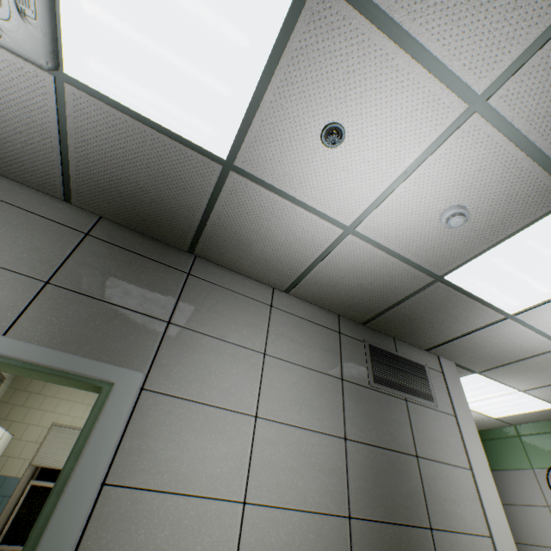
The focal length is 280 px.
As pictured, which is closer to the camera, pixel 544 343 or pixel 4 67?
pixel 4 67

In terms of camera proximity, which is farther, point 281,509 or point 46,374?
point 281,509

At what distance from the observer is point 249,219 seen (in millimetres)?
2141

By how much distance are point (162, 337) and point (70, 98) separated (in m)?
1.57

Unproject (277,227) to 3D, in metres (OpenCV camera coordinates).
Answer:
(0.02, -0.38, 2.17)

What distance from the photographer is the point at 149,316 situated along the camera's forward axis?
2.03 metres

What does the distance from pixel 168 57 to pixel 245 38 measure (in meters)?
0.41

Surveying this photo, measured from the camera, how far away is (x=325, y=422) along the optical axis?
7.39 feet

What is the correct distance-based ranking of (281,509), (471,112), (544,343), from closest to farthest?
(471,112) → (281,509) → (544,343)

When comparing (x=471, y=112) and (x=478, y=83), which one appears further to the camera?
(x=471, y=112)

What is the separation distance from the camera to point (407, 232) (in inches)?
81.7

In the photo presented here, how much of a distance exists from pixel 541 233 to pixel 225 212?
7.53ft

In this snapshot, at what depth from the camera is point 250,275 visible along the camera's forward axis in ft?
8.71

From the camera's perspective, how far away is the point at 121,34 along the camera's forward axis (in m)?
1.35

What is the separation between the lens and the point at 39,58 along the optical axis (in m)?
1.43

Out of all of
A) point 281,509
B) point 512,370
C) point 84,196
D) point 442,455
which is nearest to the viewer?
point 281,509

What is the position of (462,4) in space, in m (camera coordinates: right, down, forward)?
(0.79, -1.14, 1.16)

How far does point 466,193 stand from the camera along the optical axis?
5.89ft

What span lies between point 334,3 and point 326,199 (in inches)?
38.8

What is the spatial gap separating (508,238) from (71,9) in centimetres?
296

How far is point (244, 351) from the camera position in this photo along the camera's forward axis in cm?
225

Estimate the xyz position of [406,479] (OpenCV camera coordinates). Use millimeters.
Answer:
(1109, 1719, 2326)

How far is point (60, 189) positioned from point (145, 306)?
1.11m
